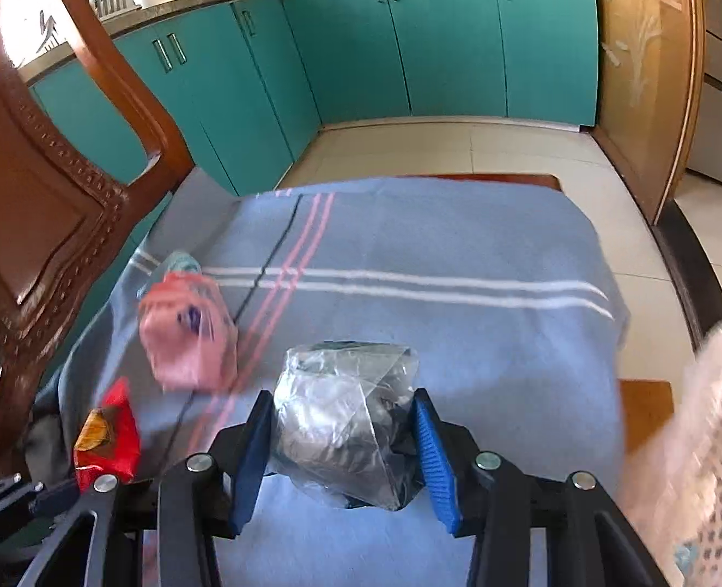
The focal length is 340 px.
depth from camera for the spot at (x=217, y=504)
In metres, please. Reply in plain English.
Close to 0.059 meters.
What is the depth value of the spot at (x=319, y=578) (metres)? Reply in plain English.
0.116 meters or so.
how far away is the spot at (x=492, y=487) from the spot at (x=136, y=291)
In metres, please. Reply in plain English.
Estimated: 0.347 meters.
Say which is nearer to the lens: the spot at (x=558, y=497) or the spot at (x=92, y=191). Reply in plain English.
The spot at (x=558, y=497) is nearer.
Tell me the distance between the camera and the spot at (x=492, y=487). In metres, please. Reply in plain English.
The spot at (x=492, y=487) sits about 0.063 meters away.
